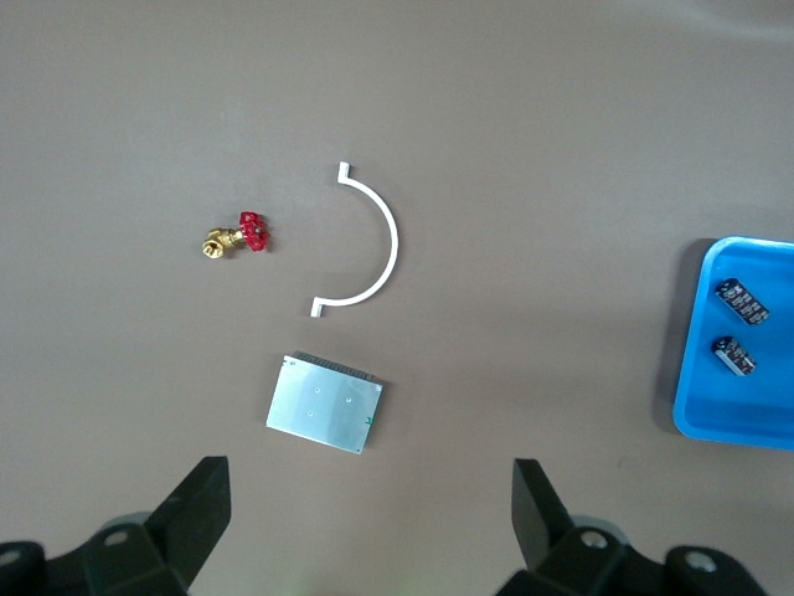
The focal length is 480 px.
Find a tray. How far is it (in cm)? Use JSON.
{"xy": [723, 406], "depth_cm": 64.5}
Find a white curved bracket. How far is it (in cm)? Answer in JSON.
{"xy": [343, 179], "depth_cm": 59.7}
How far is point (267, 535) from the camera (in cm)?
68.0
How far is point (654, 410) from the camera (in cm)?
64.8
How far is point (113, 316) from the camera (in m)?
0.644
